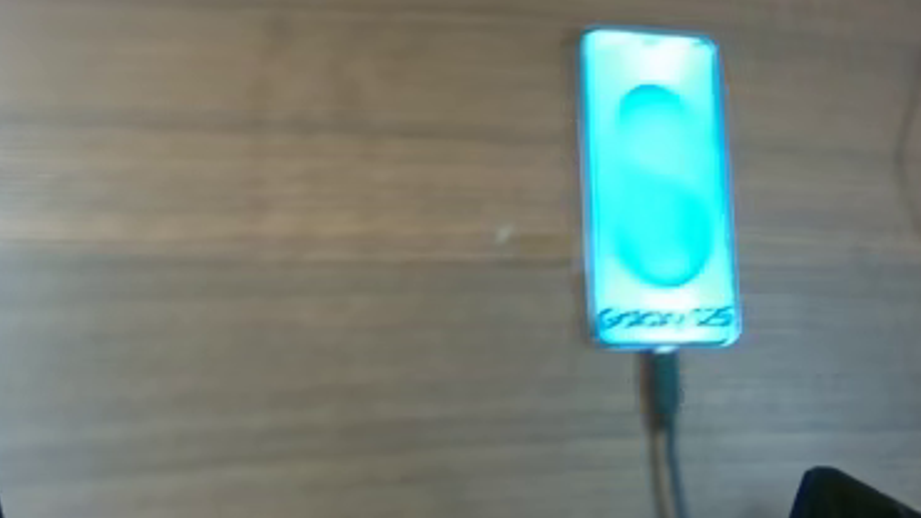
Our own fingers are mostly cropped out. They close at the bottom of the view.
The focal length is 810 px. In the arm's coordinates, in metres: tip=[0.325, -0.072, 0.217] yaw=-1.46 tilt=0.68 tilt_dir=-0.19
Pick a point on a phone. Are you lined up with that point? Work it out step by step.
Phone: at (658, 178)
Where the gripper would land if it went straight down: (260, 417)
Offset right in the picture ≈ 0.175 m
Offset up in the picture ≈ 0.106 m
Picture right, in the arm's axes = (cos(yaw), sin(yaw)) = (cos(-1.46), sin(-1.46)) = (0.111, -0.994)
Picture up, in the arm's axes = (-sin(yaw), cos(yaw)) = (0.994, 0.111)
Move = offset right × picture right + offset up × picture up = 0.175 × (0.111, -0.994) + 0.106 × (0.994, 0.111) = (0.125, -0.162) m
Goal = tip + move = (0.325, -0.072) + (0.125, -0.162) = (0.450, -0.234) m
Distance to move = √(0.125² + (-0.162)²) = 0.205 m
Lined up (within 0.02 m)? 0.205 ≥ 0.02, so no
